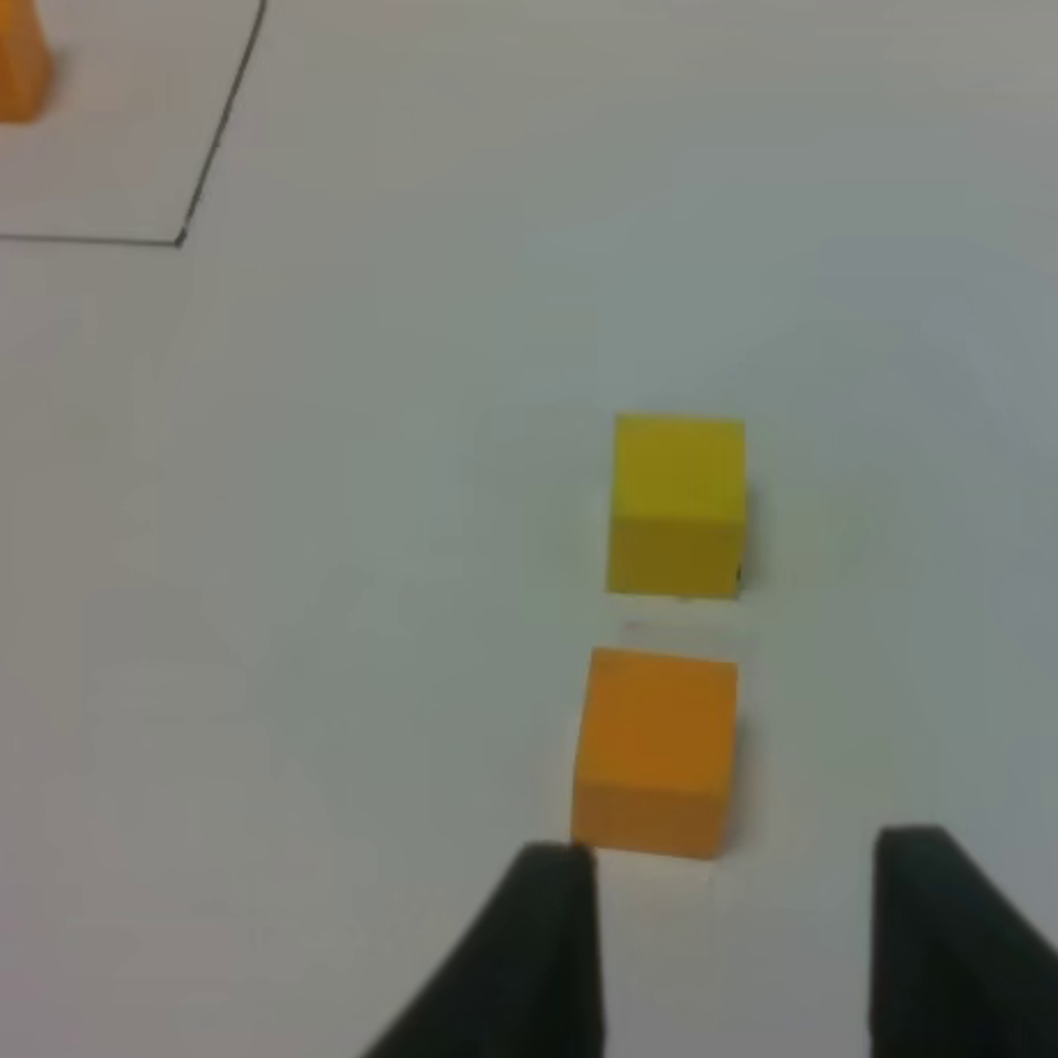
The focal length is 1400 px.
The estimated depth of the orange block located at 654,769 from the camera is 36 cm.
The real width of the orange block located at 654,769 is roughly 4 cm.
The width across the yellow cube located at 679,504 works out to 4 cm.
The picture puts the yellow cube located at 679,504 at a depth of 41 cm.
